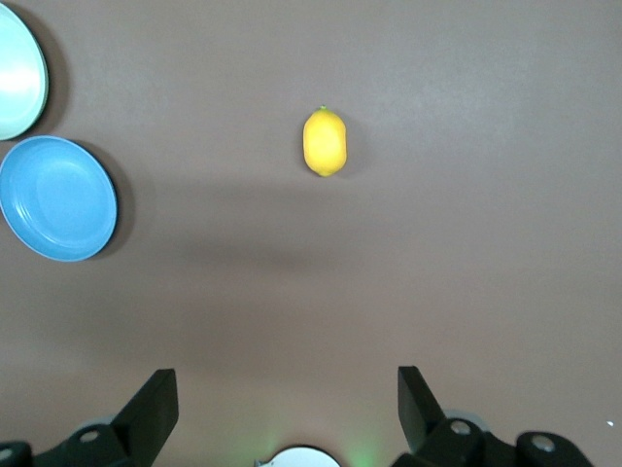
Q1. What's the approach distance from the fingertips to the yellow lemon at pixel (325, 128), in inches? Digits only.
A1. 12.7

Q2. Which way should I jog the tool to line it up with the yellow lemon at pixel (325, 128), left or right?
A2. right

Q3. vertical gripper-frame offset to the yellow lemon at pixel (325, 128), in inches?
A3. up 6.1

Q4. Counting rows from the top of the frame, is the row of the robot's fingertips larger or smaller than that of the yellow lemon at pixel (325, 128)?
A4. larger

